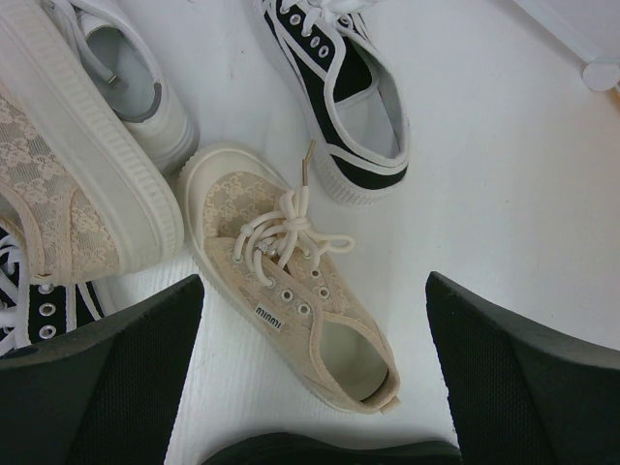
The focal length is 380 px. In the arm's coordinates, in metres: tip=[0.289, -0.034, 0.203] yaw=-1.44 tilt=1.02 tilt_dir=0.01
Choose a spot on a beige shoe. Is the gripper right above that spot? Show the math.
Beige shoe: pixel (257, 247)
Going straight down, the gripper lands at: (277, 281)
Offset right in the image ≈ -0.015 m
Offset up in the image ≈ 0.025 m
Image right, in the arm's axes = (cos(yaw), sin(yaw)) = (cos(-1.44), sin(-1.44)) = (0.130, -0.991)
Image up, in the arm's axes = (-sin(yaw), cos(yaw)) = (0.991, 0.130)
Move = offset right × image right + offset up × image up = -0.015 × (0.130, -0.991) + 0.025 × (0.991, 0.130) = (0.023, 0.018) m
Goal = tip + move = (0.289, -0.034) + (0.023, 0.018) = (0.312, -0.016) m
Distance to move = √(0.023² + 0.018²) = 0.029 m
Lined up (within 0.02 m)? 0.029 ≥ 0.02, so no
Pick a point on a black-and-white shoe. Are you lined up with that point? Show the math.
Black-and-white shoe: pixel (315, 41)
Going straight down, the gripper lands at: (277, 281)
Offset right in the image ≈ 0.023 m
Offset up in the image ≈ 0.177 m
Image right, in the arm's axes = (cos(yaw), sin(yaw)) = (cos(-1.44), sin(-1.44)) = (0.130, -0.991)
Image up, in the arm's axes = (-sin(yaw), cos(yaw)) = (0.991, 0.130)
Move = offset right × image right + offset up × image up = 0.023 × (0.130, -0.991) + 0.177 × (0.991, 0.130) = (0.178, 0.000) m
Goal = tip + move = (0.289, -0.034) + (0.178, 0.000) = (0.467, -0.034) m
Distance to move = √(0.178² + 0.000²) = 0.178 m
Lined up (within 0.02 m)? 0.178 ≥ 0.02, so no
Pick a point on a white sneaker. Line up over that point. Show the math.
White sneaker: pixel (98, 31)
Going straight down, the gripper lands at: (277, 281)
Offset right in the image ≈ -0.133 m
Offset up in the image ≈ 0.182 m
Image right, in the arm's axes = (cos(yaw), sin(yaw)) = (cos(-1.44), sin(-1.44)) = (0.130, -0.991)
Image up, in the arm's axes = (-sin(yaw), cos(yaw)) = (0.991, 0.130)
Move = offset right × image right + offset up × image up = -0.133 × (0.130, -0.991) + 0.182 × (0.991, 0.130) = (0.163, 0.155) m
Goal = tip + move = (0.289, -0.034) + (0.163, 0.155) = (0.452, 0.121) m
Distance to move = √(0.163² + 0.155²) = 0.225 m
Lined up before moving (within 0.02 m)? 0.225 ≥ 0.02, so no
